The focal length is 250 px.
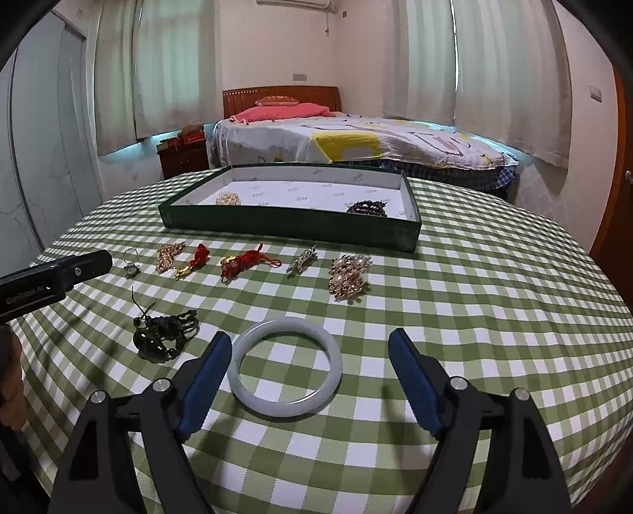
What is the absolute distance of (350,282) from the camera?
194 mm

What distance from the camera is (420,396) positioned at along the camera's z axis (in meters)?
0.07

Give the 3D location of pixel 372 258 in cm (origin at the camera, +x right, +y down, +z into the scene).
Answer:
(5.4, 0.1, 23.5)

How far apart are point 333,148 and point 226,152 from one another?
132.1 centimetres

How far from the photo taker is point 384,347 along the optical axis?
15.0 cm

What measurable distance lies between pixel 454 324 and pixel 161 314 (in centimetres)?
23.6

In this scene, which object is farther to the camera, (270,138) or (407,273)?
(270,138)

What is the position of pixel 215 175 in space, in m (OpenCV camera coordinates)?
(-0.186, -0.154, 0.414)

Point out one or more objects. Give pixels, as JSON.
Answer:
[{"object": "pale bangle", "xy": [285, 365]}]

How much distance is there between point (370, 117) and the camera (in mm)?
2304

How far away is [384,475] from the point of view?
7.9 cm

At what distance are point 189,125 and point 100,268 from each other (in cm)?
252.7

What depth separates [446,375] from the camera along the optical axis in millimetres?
74

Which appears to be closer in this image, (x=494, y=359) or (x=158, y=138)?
(x=494, y=359)

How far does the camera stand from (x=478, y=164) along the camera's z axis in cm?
95.4

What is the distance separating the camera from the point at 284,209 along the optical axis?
24.8 centimetres

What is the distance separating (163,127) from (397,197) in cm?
248.1

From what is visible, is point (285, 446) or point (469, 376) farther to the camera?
point (469, 376)
